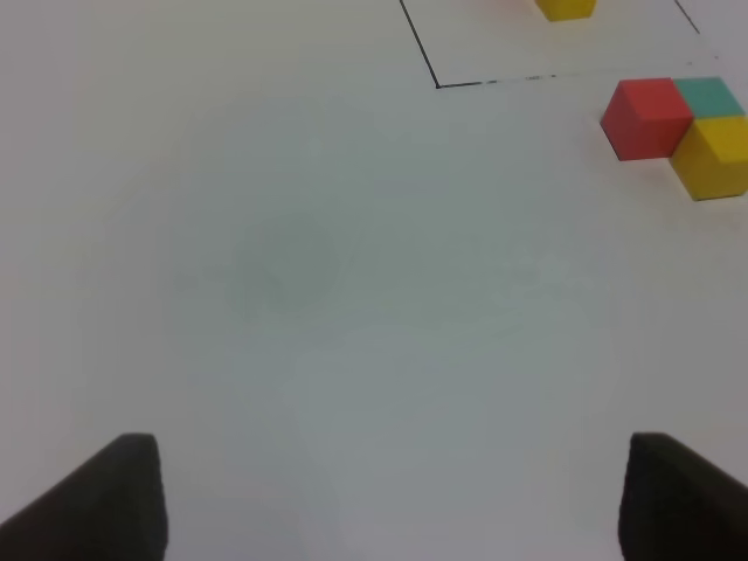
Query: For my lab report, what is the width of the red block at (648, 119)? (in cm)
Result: My estimate is 6.0 centimeters.
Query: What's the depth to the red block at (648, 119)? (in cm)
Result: 45.4 centimeters.
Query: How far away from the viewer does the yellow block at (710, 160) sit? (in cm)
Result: Its depth is about 44.6 centimeters.
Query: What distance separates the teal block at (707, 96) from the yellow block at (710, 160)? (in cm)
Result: Roughly 5.2 centimeters in a straight line.
